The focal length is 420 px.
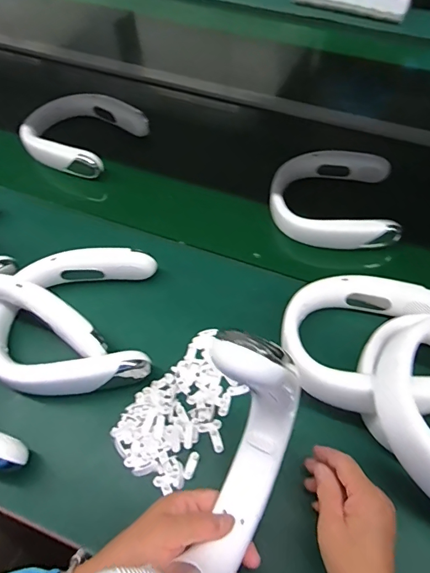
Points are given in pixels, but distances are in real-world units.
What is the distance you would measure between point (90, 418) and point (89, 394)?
28 millimetres

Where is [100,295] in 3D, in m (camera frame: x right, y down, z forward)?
(-0.164, 0.012, 0.639)

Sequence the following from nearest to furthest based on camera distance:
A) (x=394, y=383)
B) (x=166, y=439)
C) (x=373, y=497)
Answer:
(x=373, y=497) < (x=394, y=383) < (x=166, y=439)

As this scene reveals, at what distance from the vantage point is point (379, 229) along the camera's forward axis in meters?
0.62

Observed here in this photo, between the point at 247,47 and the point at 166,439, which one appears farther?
the point at 247,47

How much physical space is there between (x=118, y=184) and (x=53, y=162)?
0.12 metres

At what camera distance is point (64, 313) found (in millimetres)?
541

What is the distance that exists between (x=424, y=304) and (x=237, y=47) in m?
1.97

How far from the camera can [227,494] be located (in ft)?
1.31

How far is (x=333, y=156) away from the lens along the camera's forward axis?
2.455ft

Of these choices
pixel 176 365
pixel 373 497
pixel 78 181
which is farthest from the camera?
pixel 78 181

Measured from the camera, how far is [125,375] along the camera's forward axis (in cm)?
53.3

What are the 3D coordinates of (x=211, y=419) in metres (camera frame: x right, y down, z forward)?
(-0.002, 0.157, 0.515)

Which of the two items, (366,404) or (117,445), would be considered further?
(117,445)

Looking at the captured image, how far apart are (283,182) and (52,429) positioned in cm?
52.0

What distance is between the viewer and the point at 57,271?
61.6 cm

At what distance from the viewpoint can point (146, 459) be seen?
49.1 centimetres

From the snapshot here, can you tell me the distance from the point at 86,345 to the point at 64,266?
141mm

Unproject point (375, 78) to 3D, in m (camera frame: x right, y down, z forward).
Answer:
(0.769, -0.995, 1.890)

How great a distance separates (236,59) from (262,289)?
74.13 inches

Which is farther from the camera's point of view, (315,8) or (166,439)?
(315,8)

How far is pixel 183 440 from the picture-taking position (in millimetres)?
501

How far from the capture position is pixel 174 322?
603mm
